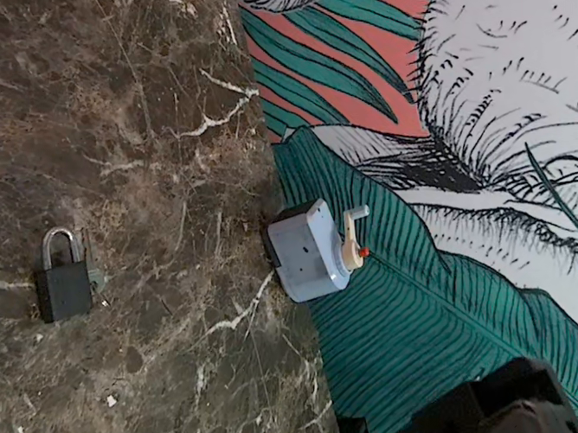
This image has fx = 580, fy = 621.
> In this picture, how far from the camera is the small black padlock at pixel x=64, y=276?
The camera is 35.7cm from the small black padlock at pixel x=64, y=276.
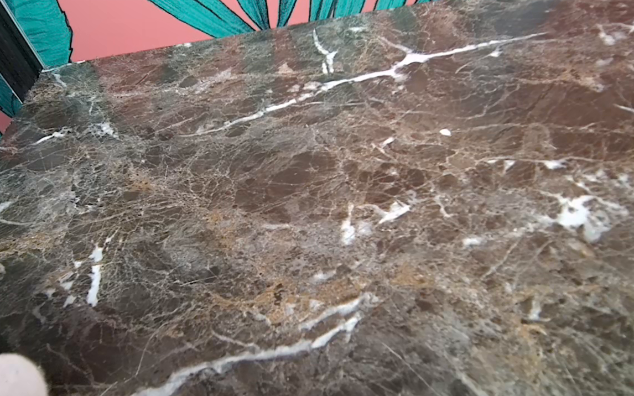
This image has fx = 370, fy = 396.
> In this picture, how far from the camera is the surface at x=332, y=88?
The camera is 29.9cm from the surface at x=332, y=88.
